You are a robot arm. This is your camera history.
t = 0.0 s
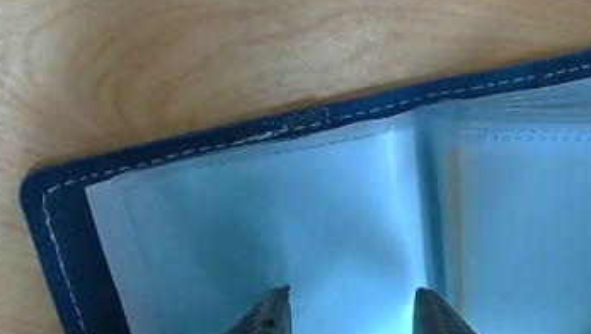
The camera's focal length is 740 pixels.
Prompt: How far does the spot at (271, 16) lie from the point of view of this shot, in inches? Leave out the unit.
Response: 5.5

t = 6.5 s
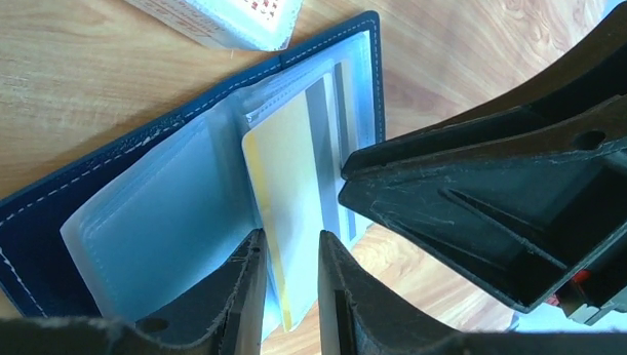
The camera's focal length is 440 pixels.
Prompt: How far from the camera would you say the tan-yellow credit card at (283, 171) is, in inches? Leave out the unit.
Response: 5.9

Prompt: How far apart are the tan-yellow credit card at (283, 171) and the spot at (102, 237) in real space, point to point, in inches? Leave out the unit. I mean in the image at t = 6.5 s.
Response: 2.5

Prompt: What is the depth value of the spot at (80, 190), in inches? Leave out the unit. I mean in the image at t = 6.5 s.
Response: 4.2

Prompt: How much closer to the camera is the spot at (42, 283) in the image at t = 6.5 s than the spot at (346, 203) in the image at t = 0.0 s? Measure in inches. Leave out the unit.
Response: 1.8

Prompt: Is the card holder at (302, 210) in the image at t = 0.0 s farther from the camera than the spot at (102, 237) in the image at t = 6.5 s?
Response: yes

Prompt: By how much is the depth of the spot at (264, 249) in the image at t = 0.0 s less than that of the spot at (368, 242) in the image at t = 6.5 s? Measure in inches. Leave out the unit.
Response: 3.8

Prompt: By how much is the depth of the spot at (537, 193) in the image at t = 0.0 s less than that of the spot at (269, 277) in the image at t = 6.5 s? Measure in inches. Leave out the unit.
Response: 0.8

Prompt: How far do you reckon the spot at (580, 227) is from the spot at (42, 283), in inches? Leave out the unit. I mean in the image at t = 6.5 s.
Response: 6.3

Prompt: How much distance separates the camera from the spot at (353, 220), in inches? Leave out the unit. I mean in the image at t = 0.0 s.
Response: 5.9

